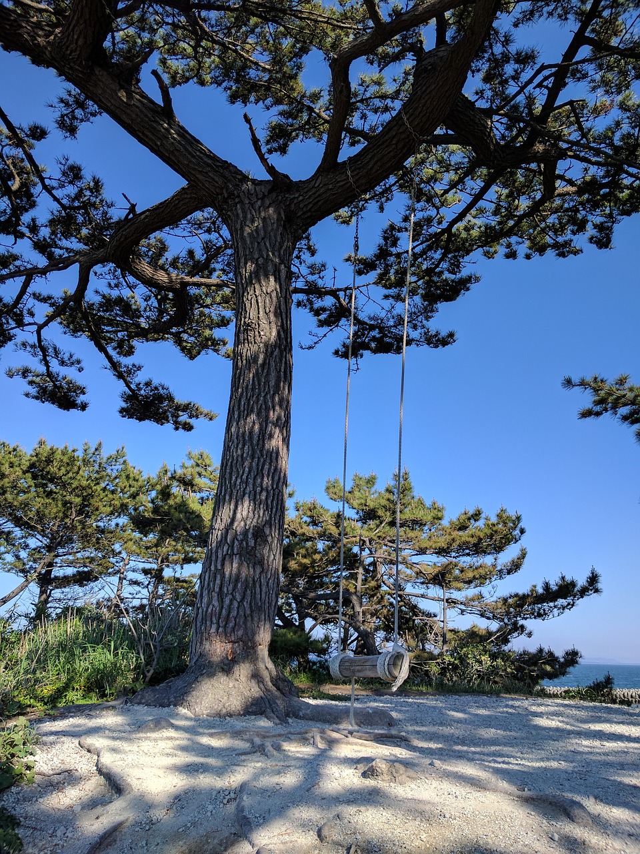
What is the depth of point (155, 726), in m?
2.988
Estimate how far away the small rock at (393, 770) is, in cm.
218.4
